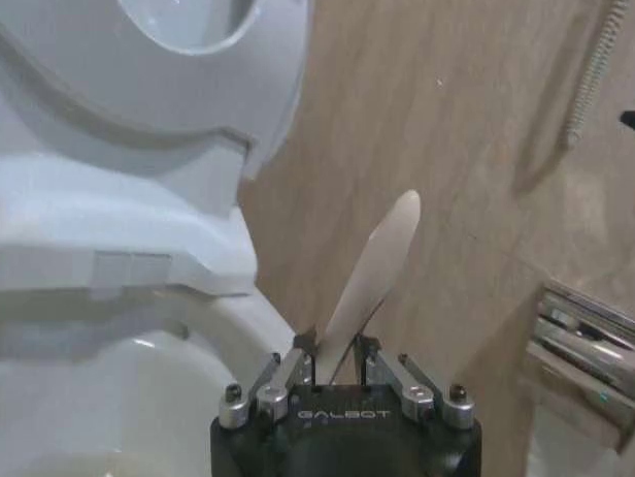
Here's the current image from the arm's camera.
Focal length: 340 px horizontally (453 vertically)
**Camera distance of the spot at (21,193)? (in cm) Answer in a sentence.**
The distance from the camera to the spot at (21,193) comes out to 24.4 centimetres.

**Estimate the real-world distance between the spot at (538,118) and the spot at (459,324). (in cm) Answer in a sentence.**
From the spot at (538,118) to the spot at (459,324) it is 30.0 centimetres.

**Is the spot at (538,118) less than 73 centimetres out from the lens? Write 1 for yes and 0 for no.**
1

